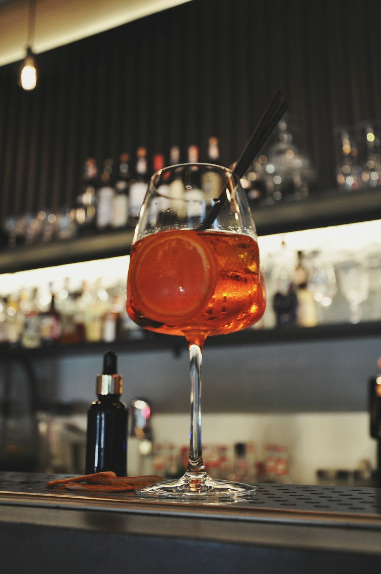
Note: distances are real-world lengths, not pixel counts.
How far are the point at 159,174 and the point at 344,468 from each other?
72.9 inches

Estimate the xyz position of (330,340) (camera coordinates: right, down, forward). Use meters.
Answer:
(0.59, 0.23, 2.36)

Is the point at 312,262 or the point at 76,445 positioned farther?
the point at 76,445

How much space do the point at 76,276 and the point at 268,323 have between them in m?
1.22

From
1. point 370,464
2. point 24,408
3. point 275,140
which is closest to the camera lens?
point 370,464

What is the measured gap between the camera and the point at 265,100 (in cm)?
266

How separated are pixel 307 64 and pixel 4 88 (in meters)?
1.97

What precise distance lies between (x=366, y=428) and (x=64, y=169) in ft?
7.00

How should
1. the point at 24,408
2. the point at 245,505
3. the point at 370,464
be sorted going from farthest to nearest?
the point at 24,408, the point at 370,464, the point at 245,505

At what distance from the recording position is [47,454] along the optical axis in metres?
2.67

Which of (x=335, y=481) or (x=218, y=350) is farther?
(x=218, y=350)

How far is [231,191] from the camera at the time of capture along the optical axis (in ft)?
2.26

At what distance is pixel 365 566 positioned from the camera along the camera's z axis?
31 cm

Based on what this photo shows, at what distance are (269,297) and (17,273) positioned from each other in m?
1.58

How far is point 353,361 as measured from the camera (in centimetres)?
230

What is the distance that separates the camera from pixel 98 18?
10.9ft

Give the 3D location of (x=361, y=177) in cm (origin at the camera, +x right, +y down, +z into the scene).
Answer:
(66, -42, 213)

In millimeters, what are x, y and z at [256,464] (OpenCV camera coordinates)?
(264, 711, 2236)

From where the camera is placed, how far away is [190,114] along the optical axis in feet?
9.30

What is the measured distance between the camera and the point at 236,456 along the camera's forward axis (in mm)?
2252

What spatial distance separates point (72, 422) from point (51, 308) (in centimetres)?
61

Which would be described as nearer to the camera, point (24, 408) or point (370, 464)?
point (370, 464)

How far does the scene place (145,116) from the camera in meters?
2.98
